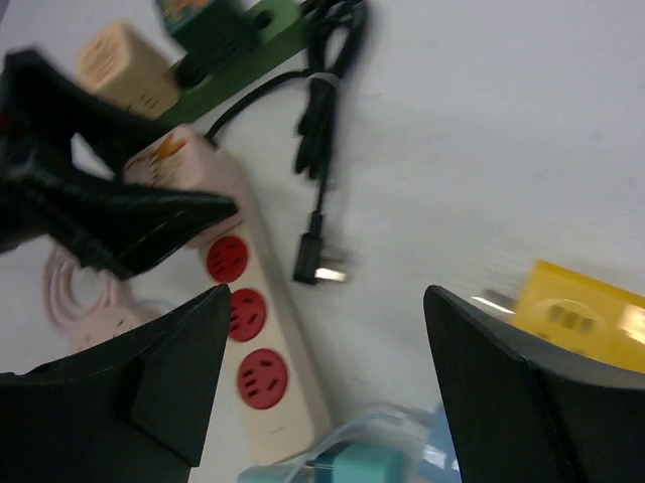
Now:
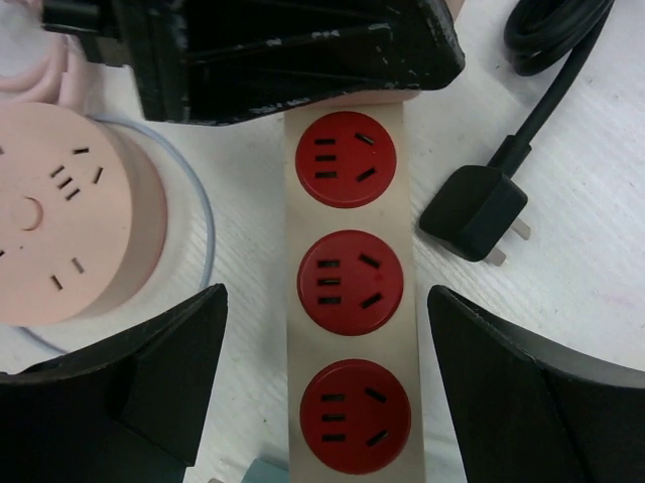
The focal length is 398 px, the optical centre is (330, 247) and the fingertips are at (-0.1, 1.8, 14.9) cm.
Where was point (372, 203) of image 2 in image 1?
[243, 273]
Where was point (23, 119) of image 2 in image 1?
[95, 319]
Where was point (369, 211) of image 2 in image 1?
[242, 277]
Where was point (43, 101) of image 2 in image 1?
[103, 307]
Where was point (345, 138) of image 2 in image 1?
[223, 250]
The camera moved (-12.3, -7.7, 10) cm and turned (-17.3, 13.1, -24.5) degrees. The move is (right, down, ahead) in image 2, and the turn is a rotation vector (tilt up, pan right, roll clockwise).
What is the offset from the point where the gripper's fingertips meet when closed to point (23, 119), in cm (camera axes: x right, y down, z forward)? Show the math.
In image 1: (95, 319)
Lens distortion: small
Corrected for the turn = (95, 319) rotated by (17.3, -13.1, 24.5) degrees = (-42, 52)
Shift in y = 52 − 119 = -67 px
Pixels from centre = 52 − 247 = -195 px
Depth = (focal length × move down − pixels from centre × move ahead) ÷ shift = (398 × (-7.7) − (-195) × 10) ÷ (-67) = (-3064.6 − (-1950)) ÷ (-67) = -1114.6 ÷ (-67) = 16.6 cm
Right of the camera ≈ -13.0 cm
Down from the camera ≈ -5.5 cm
Offset = (right, down, depth) − fingertips = (-13.0, -5.5, 16.6) − (-0.1, 1.8, 14.9) = (-12.9, -7.3, 1.7) cm
Would closing now pinch that exact spot? no
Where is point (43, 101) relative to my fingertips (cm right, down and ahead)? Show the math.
In image 1: (103, 307)
Lens distortion: small
Corrected for the turn = (103, 307) rotated by (17.3, -13.1, 24.5) degrees = (-28, 43)
Shift in x = -28 − 43 = -71 px
Pixels from centre = -28 − 330 = -358 px
Depth = (focal length × move right − pixels from centre × move ahead) ÷ shift = (398 × (-12.3) − (-358) × 10) ÷ (-71) = (-4895.4 − (-3580)) ÷ (-71) = -1315.4 ÷ (-71) = 18.5 cm
Right of the camera ≈ -13.5 cm
Down from the camera ≈ -7.0 cm
Offset = (right, down, depth) − fingertips = (-13.5, -7.0, 18.5) − (-0.1, 1.8, 14.9) = (-13.4, -8.8, 3.6) cm
Would closing now pinch that exact spot? no
